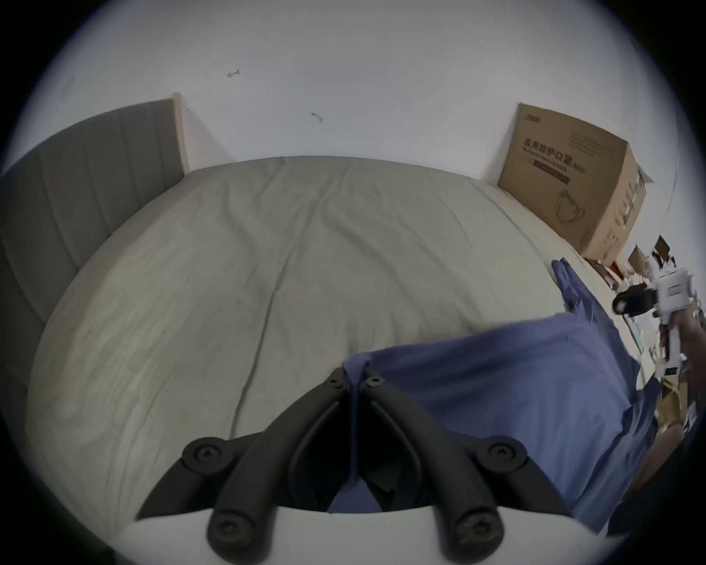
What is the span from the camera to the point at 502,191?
30.25 inches

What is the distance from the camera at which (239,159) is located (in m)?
0.690

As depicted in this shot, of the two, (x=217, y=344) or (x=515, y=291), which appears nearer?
(x=217, y=344)

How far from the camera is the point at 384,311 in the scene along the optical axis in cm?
20.0

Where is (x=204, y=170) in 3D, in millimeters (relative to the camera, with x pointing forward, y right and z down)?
(610, -585, -443)

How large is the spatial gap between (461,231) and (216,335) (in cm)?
40.3

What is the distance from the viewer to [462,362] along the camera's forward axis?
0.176 m

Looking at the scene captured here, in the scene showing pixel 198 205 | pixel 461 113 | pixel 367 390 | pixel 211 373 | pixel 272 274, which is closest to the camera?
pixel 367 390

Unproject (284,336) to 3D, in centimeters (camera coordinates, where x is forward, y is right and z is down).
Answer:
(16.9, -5.9, 4.5)

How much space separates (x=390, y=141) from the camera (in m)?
0.725

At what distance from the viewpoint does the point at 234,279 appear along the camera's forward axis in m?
0.212

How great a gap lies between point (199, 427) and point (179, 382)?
4.4cm

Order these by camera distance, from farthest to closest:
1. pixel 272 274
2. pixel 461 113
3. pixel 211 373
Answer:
pixel 461 113 → pixel 272 274 → pixel 211 373

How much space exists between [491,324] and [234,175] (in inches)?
27.93

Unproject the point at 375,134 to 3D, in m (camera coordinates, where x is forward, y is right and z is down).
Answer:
(0.703, 0.090, -0.599)

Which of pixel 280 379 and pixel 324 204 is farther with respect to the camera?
pixel 324 204

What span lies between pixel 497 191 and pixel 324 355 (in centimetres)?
99.1

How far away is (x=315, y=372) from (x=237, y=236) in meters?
0.230

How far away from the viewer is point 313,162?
0.642 metres

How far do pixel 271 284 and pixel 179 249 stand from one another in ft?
0.617

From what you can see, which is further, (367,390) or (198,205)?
(198,205)

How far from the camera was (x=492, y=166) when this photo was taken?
0.806 metres

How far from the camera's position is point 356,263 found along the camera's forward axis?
0.810ft
